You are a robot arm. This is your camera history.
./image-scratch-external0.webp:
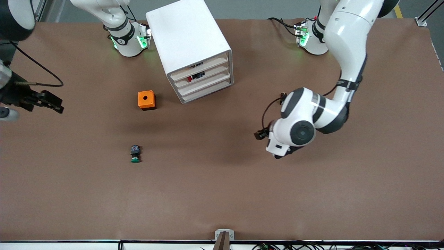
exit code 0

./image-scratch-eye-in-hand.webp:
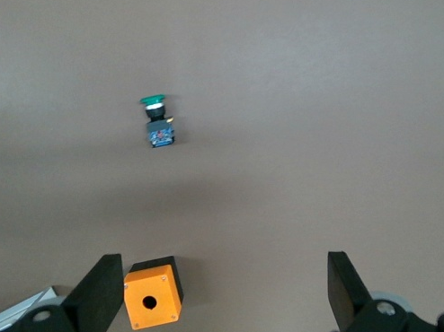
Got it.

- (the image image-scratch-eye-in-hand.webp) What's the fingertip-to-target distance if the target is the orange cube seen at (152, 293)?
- The gap is 42.3 cm.
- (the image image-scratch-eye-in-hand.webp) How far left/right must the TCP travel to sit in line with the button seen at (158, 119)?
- My estimate is 12.3 cm to the left.
